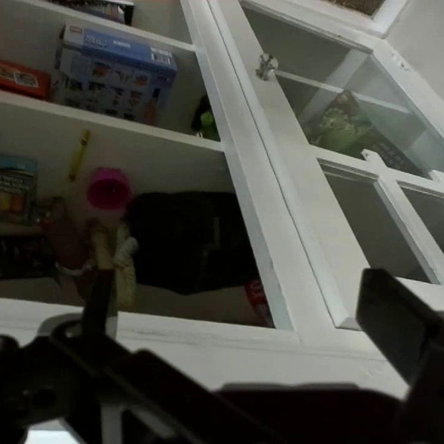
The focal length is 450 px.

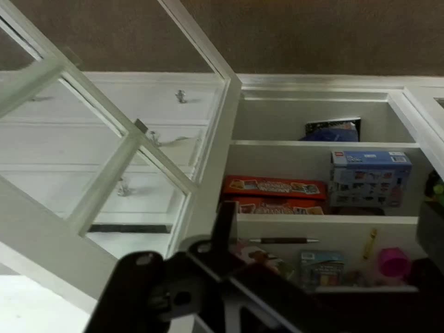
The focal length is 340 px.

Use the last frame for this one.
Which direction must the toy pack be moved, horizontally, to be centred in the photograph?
left
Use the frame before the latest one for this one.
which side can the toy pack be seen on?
left
